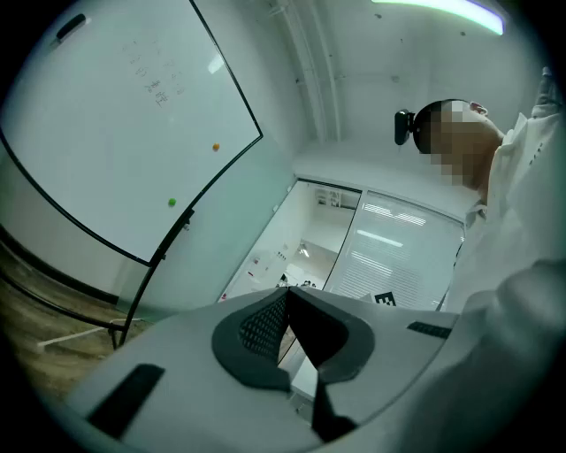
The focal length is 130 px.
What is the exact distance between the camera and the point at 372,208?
1.242 metres

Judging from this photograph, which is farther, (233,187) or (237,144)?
(233,187)

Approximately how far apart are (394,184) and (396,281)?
3.535 feet

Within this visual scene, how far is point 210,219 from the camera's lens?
43.59 inches

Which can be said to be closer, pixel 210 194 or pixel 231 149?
pixel 231 149

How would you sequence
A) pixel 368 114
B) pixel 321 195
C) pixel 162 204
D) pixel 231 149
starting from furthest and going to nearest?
pixel 321 195
pixel 368 114
pixel 231 149
pixel 162 204

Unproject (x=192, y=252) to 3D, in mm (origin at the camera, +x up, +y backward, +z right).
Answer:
(-254, -1039, -803)

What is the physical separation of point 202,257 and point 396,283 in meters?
1.729

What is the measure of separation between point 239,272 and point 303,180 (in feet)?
4.857

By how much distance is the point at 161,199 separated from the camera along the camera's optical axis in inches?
16.96

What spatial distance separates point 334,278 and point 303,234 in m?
2.256

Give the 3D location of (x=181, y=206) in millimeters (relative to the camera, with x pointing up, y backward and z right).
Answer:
(78, -511, -452)

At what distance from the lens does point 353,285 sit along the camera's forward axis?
3.230 feet

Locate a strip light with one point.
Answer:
(442,5)

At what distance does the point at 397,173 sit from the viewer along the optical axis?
1.318 metres

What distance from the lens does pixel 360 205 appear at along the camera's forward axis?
4.268 ft

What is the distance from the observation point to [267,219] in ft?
5.263

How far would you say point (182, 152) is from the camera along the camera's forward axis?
17.24 inches
